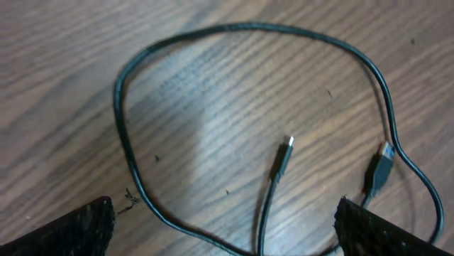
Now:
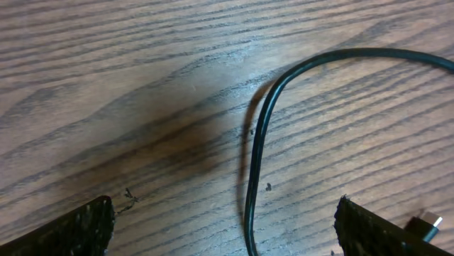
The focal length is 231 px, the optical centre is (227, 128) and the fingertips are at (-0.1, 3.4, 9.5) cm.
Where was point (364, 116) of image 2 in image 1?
[215, 82]
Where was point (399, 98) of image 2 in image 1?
[236, 60]
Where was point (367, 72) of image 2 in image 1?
[204, 48]
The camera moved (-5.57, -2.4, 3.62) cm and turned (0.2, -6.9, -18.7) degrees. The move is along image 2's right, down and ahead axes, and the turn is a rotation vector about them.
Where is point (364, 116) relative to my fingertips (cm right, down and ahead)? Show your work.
In image 1: (215, 82)
Lens distortion: small
Without the rotation = (215, 82) rotated by (-0.2, 6.9, 18.7) degrees = (258, 86)
Disparity in x = 258 - 364 = -106 px
Pixels from centre = 258 - 227 = 31 px
Depth = (focal length * move right - pixels from centre * move ahead) / disparity = (231 * (-5.57) - 31 * 3.62) / (-106) = (-1286.67 - 112.22) / (-106) = -1398.89 / (-106) = 13.2 cm
Right of the camera = (x - centre x) * depth / focal length = (364 - 227) * 13.2 / 231 = 7.8 cm
Down from the camera = (y - centre y) * depth / focal length = (116 - 128) * 13.2 / 231 = -0.7 cm
Offset = (right, down, depth) - fingertips = (7.8, -0.7, 13.2) - (-0.1, 3.4, 9.5) = (7.9, -4.1, 3.7) cm
Is that point where the fingertips would close? no
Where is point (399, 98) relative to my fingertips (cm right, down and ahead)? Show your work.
In image 1: (236, 60)
Lens distortion: small
Without the rotation = (236, 60) rotated by (-0.2, 6.9, 18.7) degrees = (285, 71)
Disparity in x = 285 - 399 = -114 px
Pixels from centre = 285 - 227 = 58 px
Depth = (focal length * move right - pixels from centre * move ahead) / disparity = (231 * (-5.57) - 58 * 3.62) / (-114) = (-1286.67 - 209.96) / (-114) = -1496.63 / (-114) = 13.1 cm
Right of the camera = (x - centre x) * depth / focal length = (399 - 227) * 13.1 / 231 = 9.8 cm
Down from the camera = (y - centre y) * depth / focal length = (98 - 128) * 13.1 / 231 = -1.7 cm
Offset = (right, down, depth) - fingertips = (9.8, -1.7, 13.1) - (-0.1, 3.4, 9.5) = (9.9, -5.1, 3.6) cm
Is that point where the fingertips would close? no
